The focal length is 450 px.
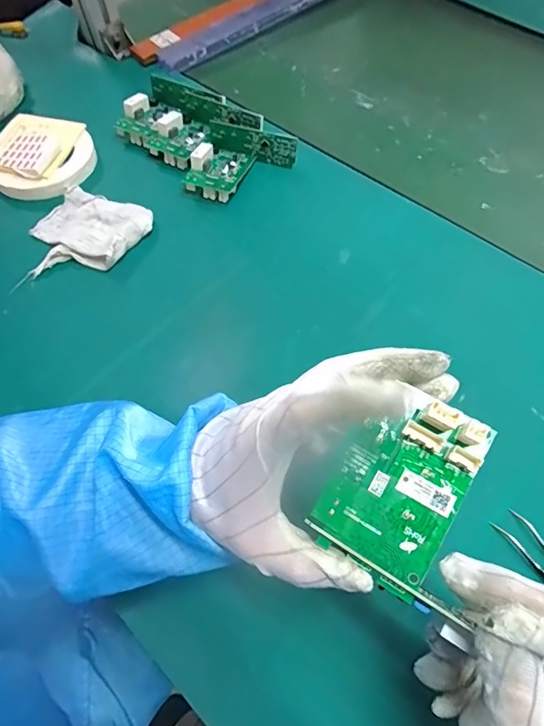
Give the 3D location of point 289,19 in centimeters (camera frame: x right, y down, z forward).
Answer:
(2.4, -48.9, 63.8)

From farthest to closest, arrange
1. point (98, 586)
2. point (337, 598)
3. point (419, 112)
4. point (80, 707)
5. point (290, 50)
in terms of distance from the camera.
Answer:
point (290, 50) → point (419, 112) → point (80, 707) → point (337, 598) → point (98, 586)

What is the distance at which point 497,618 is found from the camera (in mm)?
174

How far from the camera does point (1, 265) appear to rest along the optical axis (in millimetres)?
433

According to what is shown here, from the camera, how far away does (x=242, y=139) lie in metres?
0.491

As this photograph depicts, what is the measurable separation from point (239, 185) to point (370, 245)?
158mm

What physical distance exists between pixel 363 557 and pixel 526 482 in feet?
0.665

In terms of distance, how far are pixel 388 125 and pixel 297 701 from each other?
1.903 feet

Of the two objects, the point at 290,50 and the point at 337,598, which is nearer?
the point at 337,598

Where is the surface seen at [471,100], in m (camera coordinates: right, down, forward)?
(0.254, -0.335, 0.572)

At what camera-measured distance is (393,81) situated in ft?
1.932

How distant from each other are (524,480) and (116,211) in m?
0.434

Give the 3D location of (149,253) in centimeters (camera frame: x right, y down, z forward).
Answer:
(-12.2, -10.9, 44.8)

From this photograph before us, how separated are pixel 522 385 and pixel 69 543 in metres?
0.352

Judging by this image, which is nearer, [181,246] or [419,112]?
[181,246]

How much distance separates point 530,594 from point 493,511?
133 millimetres

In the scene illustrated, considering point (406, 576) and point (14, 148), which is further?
point (14, 148)

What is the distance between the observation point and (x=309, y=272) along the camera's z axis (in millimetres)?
435

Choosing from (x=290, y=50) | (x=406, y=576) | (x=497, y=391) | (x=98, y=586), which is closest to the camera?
(x=406, y=576)

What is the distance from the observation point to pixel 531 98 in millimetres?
585

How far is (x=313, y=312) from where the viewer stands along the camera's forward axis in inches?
16.48

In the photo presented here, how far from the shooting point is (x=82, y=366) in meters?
0.383

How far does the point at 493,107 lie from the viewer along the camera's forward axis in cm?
56.8
